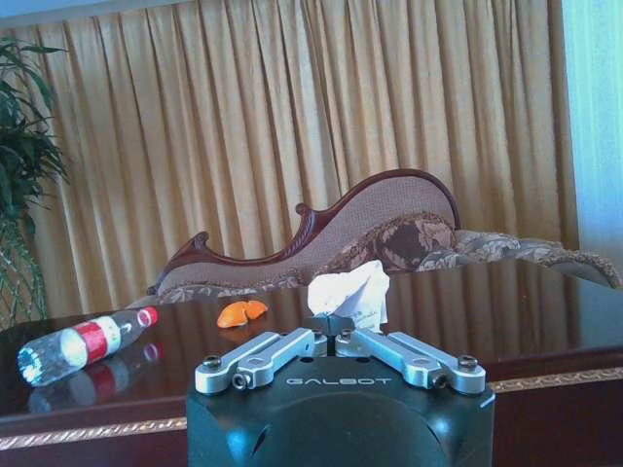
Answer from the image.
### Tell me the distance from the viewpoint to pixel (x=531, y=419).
approx. 17.0 in

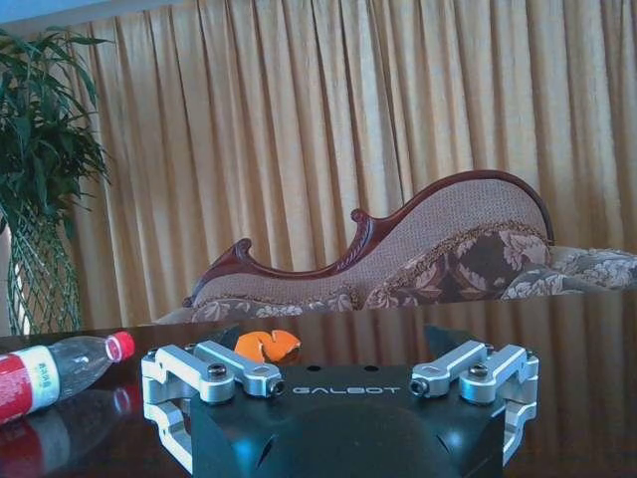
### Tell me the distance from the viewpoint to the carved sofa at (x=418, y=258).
approx. 60.2 in

